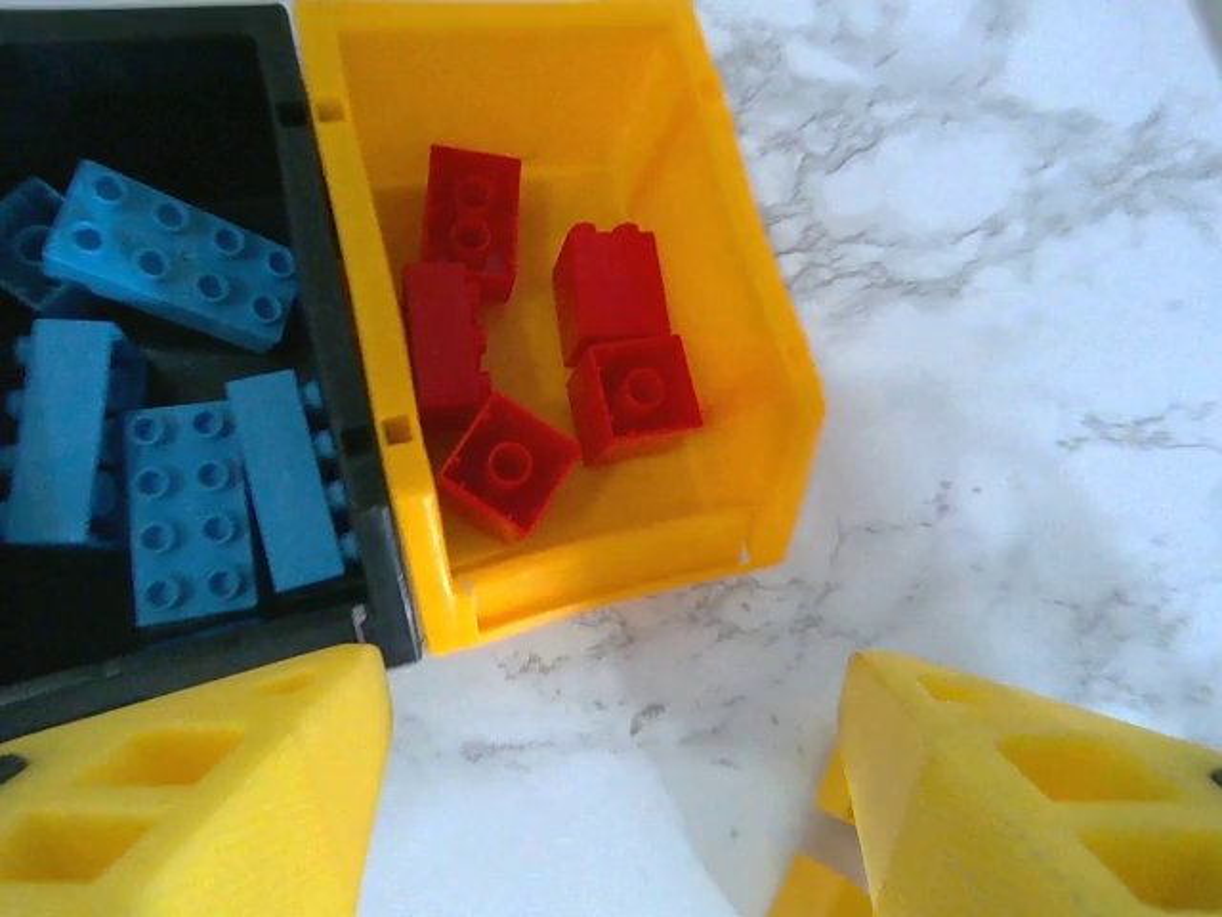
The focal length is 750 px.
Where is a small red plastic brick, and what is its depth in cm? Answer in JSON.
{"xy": [472, 186], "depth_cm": 25.6}
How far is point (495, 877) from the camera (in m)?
0.235
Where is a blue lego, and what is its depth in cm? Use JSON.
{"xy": [146, 249], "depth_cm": 21.1}
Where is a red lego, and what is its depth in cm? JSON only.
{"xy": [608, 272], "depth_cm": 25.4}
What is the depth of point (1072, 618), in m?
0.308
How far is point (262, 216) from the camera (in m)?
0.260
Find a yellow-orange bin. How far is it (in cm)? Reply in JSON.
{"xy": [596, 90], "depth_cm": 25.2}
